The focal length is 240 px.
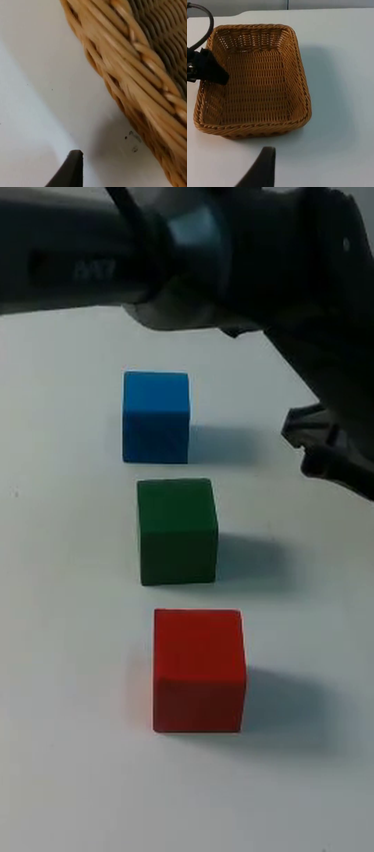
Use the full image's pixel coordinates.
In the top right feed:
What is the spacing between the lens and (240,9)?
2.593 feet

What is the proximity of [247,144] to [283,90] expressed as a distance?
0.473 ft

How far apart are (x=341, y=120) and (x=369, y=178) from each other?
0.395 ft

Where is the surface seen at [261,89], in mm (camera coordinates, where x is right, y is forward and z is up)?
(-41, 513, 9)

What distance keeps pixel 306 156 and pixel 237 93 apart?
0.198 metres

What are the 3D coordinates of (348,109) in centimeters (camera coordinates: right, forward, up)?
(13.9, 48.4, -3.2)

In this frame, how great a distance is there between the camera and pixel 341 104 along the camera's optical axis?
49.3cm

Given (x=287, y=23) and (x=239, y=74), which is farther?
(x=287, y=23)

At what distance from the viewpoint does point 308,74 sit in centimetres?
55.3

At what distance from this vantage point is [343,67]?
57.0 centimetres

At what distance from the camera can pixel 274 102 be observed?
0.487 metres

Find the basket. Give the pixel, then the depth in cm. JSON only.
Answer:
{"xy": [257, 83], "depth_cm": 52.4}

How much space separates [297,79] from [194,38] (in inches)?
13.46

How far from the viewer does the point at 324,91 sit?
20.32 inches

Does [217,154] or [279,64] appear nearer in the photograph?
[217,154]

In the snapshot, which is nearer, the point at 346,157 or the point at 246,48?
the point at 346,157

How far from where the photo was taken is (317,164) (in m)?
0.404

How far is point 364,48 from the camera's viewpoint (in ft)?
2.029
